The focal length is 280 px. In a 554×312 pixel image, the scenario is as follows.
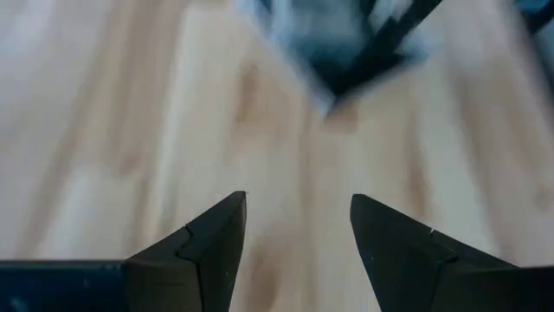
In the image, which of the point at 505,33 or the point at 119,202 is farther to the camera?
the point at 505,33

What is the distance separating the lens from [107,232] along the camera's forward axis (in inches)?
5.77

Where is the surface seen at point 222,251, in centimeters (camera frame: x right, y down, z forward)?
(-1.5, 2.5, 7.6)

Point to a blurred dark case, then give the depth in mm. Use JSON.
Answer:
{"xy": [337, 43], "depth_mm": 226}

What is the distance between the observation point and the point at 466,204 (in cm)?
19.1

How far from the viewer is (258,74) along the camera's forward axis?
20.1 cm

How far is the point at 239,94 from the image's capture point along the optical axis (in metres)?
0.192

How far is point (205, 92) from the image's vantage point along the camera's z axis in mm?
188

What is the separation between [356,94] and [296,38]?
0.214 feet

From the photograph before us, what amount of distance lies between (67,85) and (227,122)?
0.101 m

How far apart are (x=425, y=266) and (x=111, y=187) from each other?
6.18 inches

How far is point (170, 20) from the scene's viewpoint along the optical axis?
0.207 metres

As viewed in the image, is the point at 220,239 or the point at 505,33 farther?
the point at 505,33

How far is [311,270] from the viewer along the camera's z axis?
157mm

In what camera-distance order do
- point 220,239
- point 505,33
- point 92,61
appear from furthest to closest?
1. point 505,33
2. point 92,61
3. point 220,239

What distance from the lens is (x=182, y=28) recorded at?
0.675 ft

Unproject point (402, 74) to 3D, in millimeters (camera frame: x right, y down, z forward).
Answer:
(101, -69, 228)

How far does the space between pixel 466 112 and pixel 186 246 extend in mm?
242
